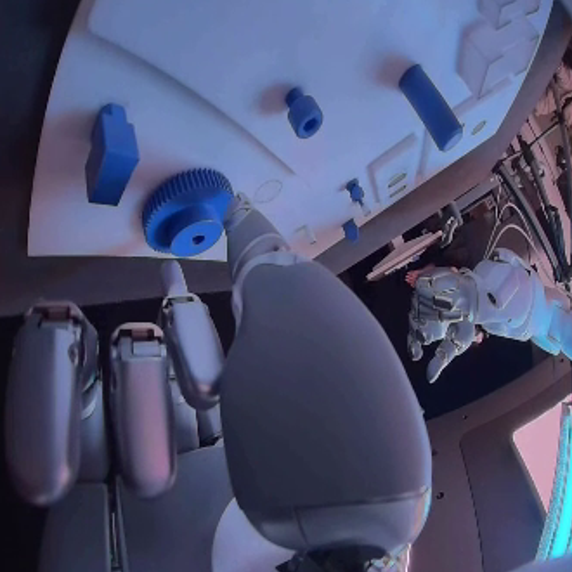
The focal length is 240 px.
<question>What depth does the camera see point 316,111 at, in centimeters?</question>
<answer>8.5 centimeters.</answer>
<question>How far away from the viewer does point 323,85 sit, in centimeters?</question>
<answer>9.2 centimeters.</answer>
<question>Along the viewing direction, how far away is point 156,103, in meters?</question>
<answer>0.072 meters.</answer>
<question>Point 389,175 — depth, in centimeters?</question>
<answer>23.0 centimeters.</answer>
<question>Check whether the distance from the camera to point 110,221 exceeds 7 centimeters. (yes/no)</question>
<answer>Yes.</answer>
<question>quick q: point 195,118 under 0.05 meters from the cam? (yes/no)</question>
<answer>No.</answer>
